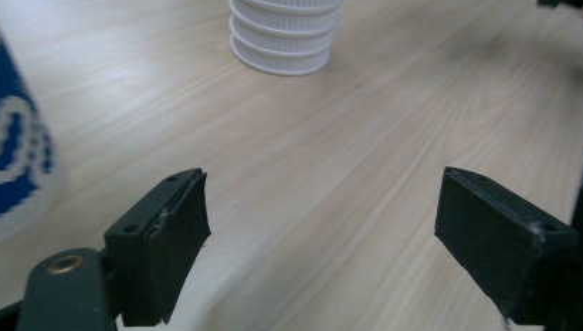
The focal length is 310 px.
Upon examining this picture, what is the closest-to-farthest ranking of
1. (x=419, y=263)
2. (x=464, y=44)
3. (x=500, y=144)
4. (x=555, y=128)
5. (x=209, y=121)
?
(x=419, y=263) → (x=209, y=121) → (x=500, y=144) → (x=555, y=128) → (x=464, y=44)

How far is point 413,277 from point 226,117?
134 mm

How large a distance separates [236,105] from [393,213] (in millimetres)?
115

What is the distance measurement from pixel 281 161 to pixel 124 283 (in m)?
0.113

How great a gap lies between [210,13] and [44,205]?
20.4 cm

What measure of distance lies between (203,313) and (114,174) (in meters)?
0.083

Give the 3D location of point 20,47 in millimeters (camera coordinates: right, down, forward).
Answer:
(-180, -78, 204)

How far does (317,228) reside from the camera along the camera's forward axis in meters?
0.149

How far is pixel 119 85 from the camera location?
0.194 meters

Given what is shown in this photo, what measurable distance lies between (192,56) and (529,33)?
0.358 metres

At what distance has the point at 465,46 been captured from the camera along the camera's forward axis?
294 millimetres

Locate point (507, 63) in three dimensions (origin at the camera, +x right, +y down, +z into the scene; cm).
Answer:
(20.0, -9.5, 28.3)

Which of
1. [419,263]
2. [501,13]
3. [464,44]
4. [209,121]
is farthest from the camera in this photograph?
[501,13]

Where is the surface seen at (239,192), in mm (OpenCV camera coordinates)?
(-26, 14, 156)

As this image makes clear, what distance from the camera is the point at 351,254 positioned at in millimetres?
142

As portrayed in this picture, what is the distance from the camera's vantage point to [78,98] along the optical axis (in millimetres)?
182

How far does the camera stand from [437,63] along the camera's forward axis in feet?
0.873

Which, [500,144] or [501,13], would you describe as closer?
[500,144]

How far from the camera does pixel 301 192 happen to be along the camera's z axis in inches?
6.33

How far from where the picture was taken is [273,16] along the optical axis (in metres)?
0.192

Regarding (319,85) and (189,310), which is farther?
(319,85)

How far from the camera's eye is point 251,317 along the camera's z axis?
12.0cm
